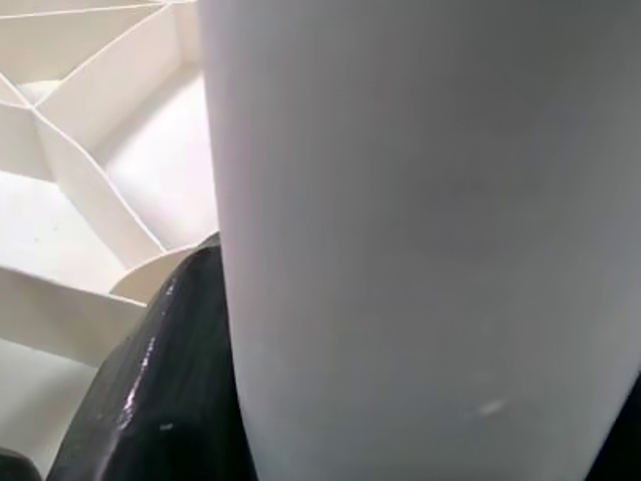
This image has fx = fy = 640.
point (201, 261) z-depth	69 millimeters
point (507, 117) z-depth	46 millimeters
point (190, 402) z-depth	58 millimeters
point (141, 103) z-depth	295 millimeters
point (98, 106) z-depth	275 millimeters
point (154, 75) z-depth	309 millimeters
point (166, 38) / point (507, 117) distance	298 millimeters
